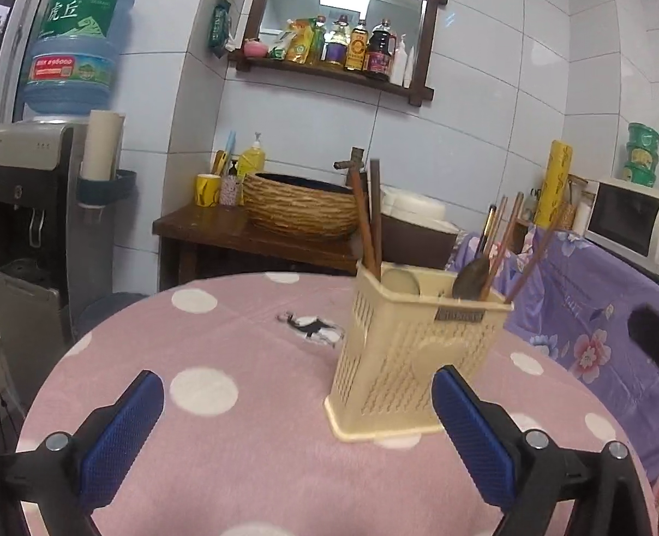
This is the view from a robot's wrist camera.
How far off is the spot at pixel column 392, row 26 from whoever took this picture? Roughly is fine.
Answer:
~1056mm.
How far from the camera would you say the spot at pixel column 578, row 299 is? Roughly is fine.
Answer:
~826mm.
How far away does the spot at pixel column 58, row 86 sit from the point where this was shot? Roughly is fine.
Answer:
~508mm.
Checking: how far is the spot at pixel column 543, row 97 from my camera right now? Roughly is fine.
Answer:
~1140mm.
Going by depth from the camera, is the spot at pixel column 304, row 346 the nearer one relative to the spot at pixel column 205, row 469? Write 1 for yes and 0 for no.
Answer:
0
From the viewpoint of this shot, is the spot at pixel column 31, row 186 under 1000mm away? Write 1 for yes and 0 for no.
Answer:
1
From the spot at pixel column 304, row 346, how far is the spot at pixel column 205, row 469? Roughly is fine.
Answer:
~225mm.
